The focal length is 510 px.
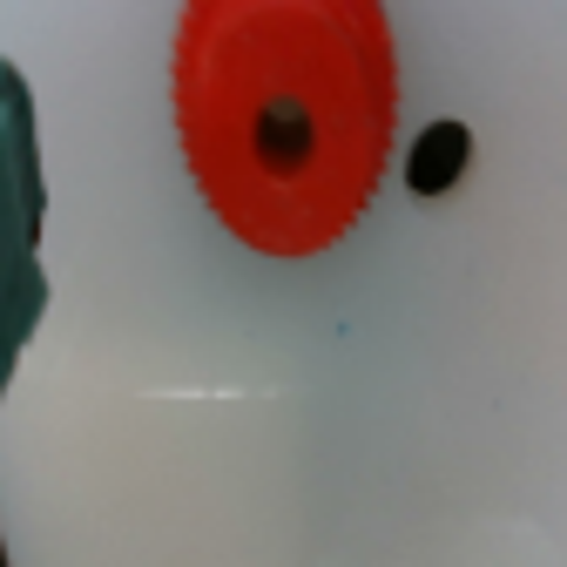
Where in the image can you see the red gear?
[286,138]

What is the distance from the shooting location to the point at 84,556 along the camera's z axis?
18.45 inches
